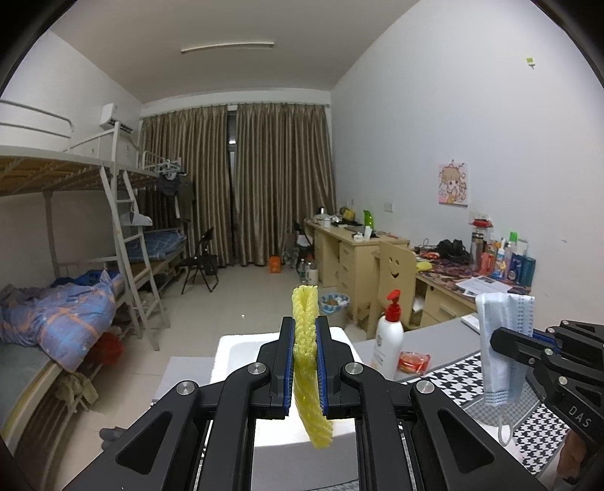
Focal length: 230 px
Between the white foam box at column 234, row 351 and the black-and-white houndstooth mat at column 464, row 374, the distance is 469 millimetres.
Of the grey table at column 442, row 336 and the white foam box at column 234, row 351, the one in front from the camera's view is the white foam box.
Between pixel column 465, row 136 and the black-and-white houndstooth mat at column 464, row 374, the more distant from the lens is pixel column 465, row 136.
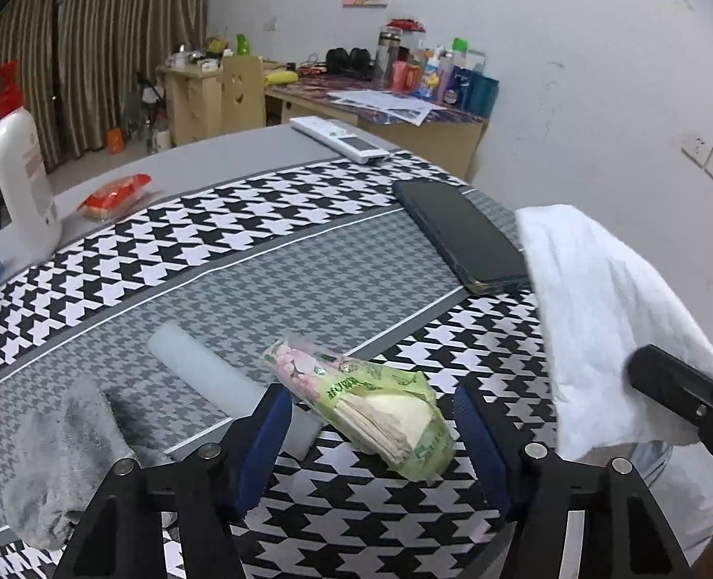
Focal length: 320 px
Between the table at column 267, row 153 and the dark phone at column 462, row 236, the distance is 257 millimetres.
Of the dark phone at column 462, row 236 and the green tissue packet at column 369, row 405, the one in front from the camera's view is the green tissue packet.
Between the table at column 267, row 153 and the orange packet at column 117, row 194, the more distant from the lens is the table.
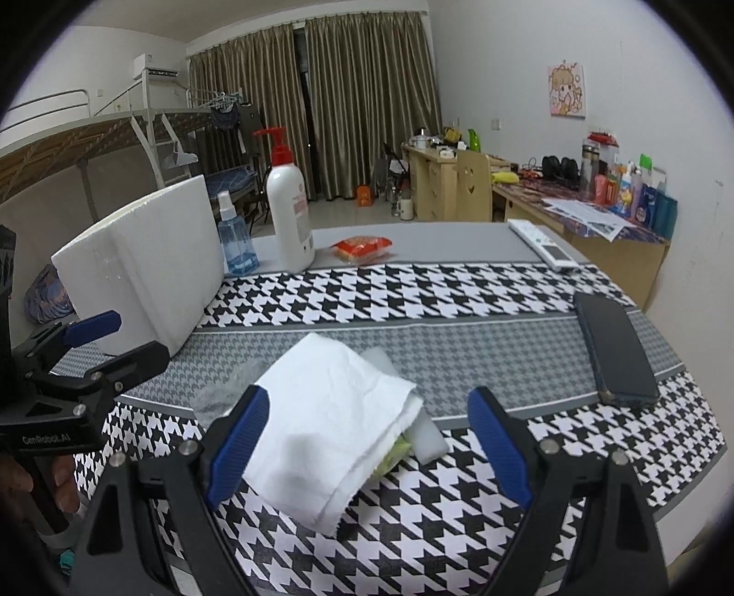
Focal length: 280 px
Between pixel column 357, row 470 and the folded white cloth at column 330, row 413, the distance is 38 millimetres.
Of the folded white cloth at column 330, row 413 and the remote at column 544, row 243, the one in front from the camera's view is the folded white cloth.
Between pixel column 202, row 388 and pixel column 357, row 470, the more distant from the lens is pixel column 202, row 388.
